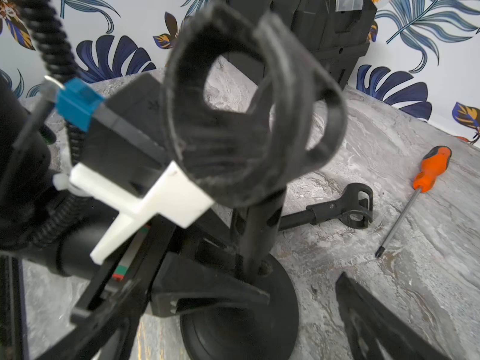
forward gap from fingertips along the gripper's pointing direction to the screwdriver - 245 mm
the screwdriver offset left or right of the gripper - 313 mm right
